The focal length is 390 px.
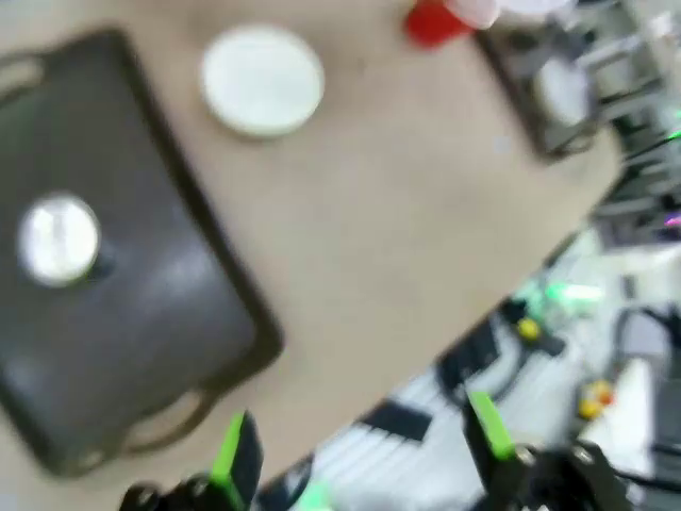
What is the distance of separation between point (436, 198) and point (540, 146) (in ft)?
0.797

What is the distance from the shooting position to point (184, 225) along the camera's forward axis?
0.345 metres

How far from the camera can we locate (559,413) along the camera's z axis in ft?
2.551

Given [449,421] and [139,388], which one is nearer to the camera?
[139,388]

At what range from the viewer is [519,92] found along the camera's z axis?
0.529m

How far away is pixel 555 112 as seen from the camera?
55.6 cm

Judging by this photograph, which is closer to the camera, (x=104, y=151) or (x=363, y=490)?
(x=104, y=151)

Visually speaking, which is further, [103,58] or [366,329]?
[366,329]

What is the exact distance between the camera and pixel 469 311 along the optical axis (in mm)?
494

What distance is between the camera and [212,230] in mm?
349

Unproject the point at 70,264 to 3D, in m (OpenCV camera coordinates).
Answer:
(-0.170, 0.000, 0.212)

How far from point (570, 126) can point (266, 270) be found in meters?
0.598

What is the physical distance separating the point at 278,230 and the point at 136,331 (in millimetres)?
171

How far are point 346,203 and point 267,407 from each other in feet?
0.767

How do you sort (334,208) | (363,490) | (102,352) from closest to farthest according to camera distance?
(102,352), (334,208), (363,490)

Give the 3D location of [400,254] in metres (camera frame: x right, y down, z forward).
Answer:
(0.082, -0.011, 0.455)

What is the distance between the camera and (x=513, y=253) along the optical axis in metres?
0.535

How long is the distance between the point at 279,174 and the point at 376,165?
12.1 cm

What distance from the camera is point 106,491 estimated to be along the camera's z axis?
0.277m

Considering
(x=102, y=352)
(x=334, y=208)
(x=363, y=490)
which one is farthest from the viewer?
(x=363, y=490)

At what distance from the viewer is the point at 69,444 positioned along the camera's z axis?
0.259 metres

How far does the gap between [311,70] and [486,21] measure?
0.249m

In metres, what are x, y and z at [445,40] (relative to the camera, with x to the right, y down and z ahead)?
(0.156, -0.306, 0.454)
